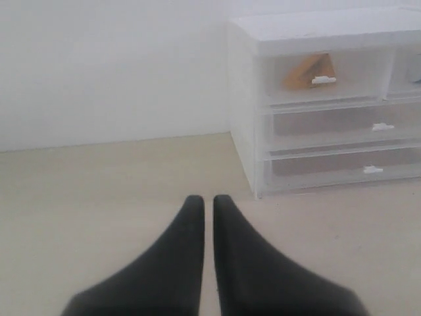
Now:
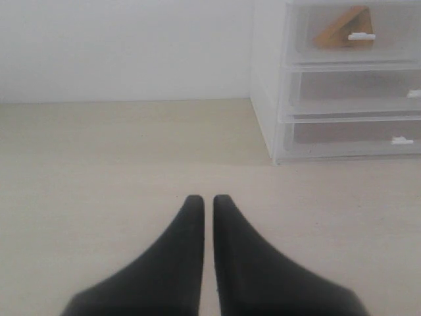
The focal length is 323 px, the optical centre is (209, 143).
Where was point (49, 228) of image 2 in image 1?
[37, 282]
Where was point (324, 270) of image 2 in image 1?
hidden
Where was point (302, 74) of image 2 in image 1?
[274, 115]
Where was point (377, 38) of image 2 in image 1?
[339, 80]
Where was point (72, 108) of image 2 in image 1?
[57, 153]
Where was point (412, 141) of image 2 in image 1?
[381, 169]
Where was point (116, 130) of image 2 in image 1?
[101, 173]
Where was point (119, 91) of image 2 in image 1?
[103, 133]
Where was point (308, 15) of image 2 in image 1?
[275, 63]
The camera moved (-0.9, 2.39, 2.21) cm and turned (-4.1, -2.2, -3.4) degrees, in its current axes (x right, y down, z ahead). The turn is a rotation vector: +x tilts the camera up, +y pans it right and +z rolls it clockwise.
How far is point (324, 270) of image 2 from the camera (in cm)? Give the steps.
Match in image 1: hidden, so can't triangulate
Depth by eye ~ 32.0 cm
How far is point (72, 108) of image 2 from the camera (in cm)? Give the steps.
Match in image 1: (57, 153)
Lens distortion: small
Without the rotation = (57, 153) rotated by (4.1, 2.2, 3.4) degrees = (72, 121)
Shift in y = 121 - 108 = 13 px
Pixels from centre = 121 - 143 = -22 px
Depth = (focal length * move down - pixels from centre * move ahead) / shift = (323 * 2.39 - (-22) * 2.21) / 13 = (771.97 - (-48.62)) / 13 = 820.59 / 13 = 63.1 cm
